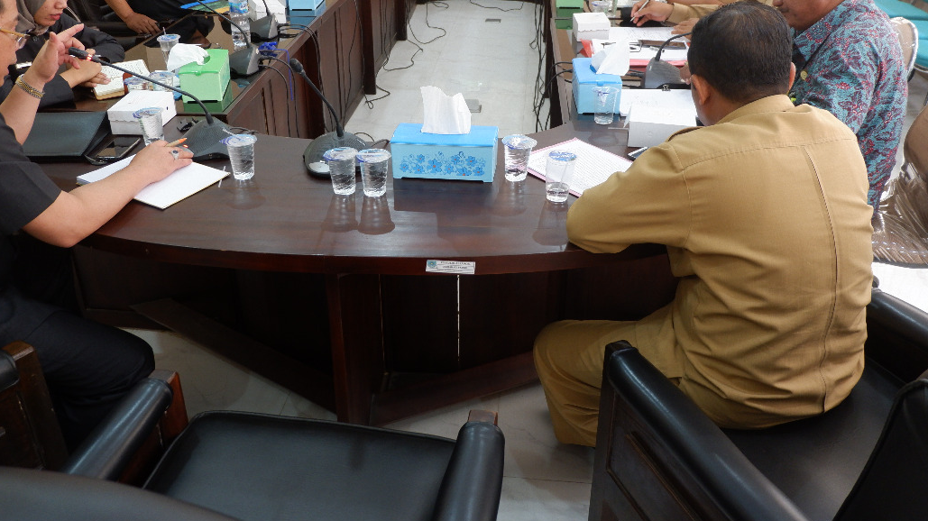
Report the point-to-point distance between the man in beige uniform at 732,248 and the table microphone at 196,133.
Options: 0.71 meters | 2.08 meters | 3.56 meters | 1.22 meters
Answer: 1.22 meters
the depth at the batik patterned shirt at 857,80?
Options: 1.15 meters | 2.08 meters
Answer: 2.08 meters
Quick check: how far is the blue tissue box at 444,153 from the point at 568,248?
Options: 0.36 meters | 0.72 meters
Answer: 0.36 meters
